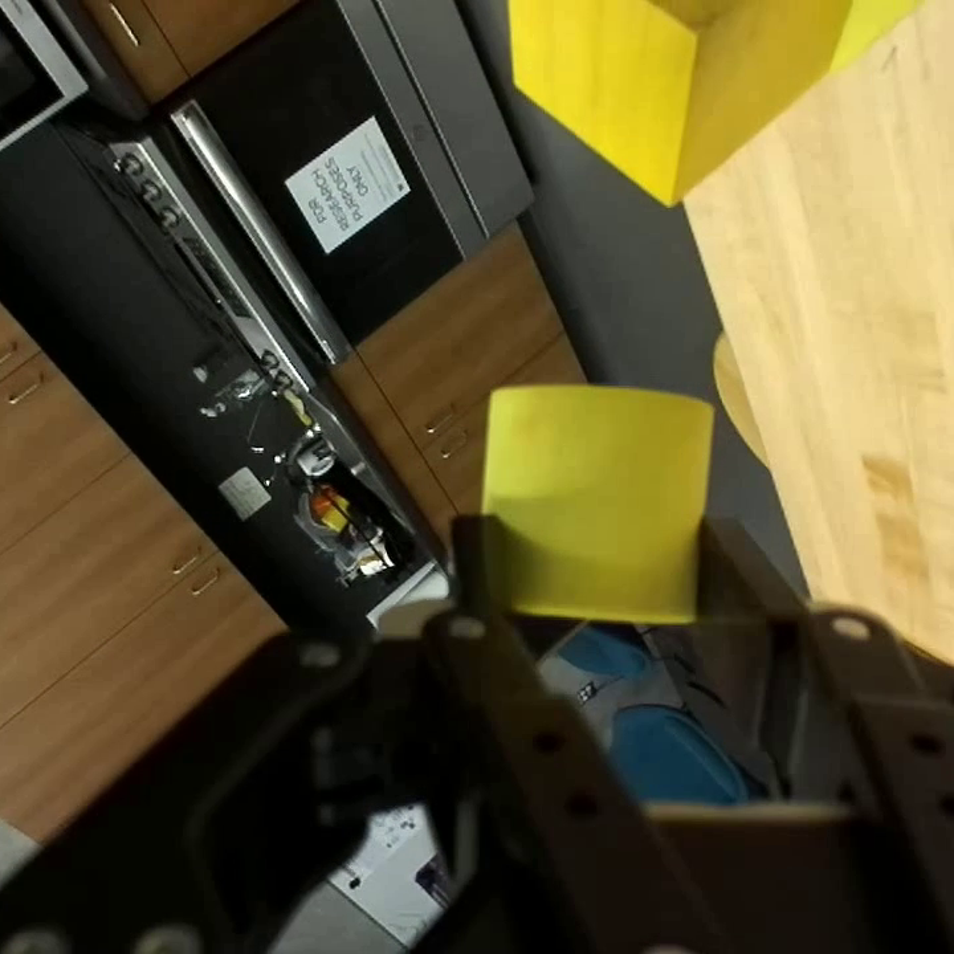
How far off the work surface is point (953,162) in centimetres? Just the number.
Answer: 0.0
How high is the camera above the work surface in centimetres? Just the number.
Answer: 23.4
